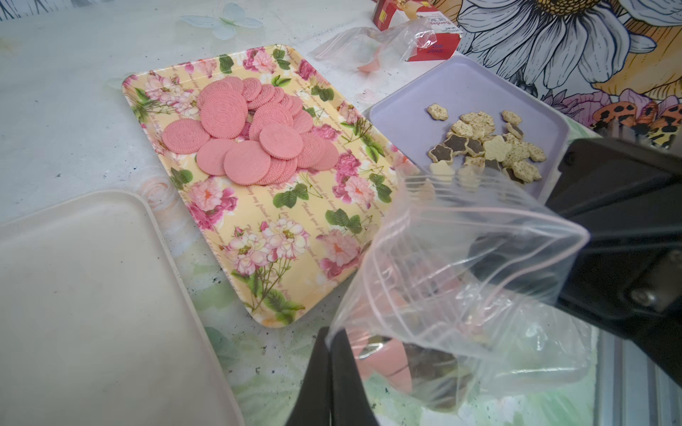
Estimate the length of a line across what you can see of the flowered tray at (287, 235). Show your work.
Physical span ≈ 21.5 cm
Edge pixels: (190, 211), (359, 112)
Apparent span = √((359 − 190)² + (211 − 112)²) = 196 px
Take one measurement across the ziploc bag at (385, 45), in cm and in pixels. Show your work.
Physical span ≈ 21.4 cm
Edge pixels: (312, 57), (436, 38)
Apparent span = √((436 − 312)² + (57 − 38)²) = 125 px
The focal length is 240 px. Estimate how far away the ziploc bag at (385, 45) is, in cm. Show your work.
Depth = focal length × physical span / apparent span = 240 × 21.4 / 125 = 41.1 cm
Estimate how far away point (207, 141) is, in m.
0.244
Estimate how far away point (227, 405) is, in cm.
14.9
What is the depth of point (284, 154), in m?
0.233
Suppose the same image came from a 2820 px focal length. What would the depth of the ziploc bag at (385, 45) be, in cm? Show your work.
Depth = focal length × physical span / apparent span = 2820 × 21.4 / 125 = 482.8 cm
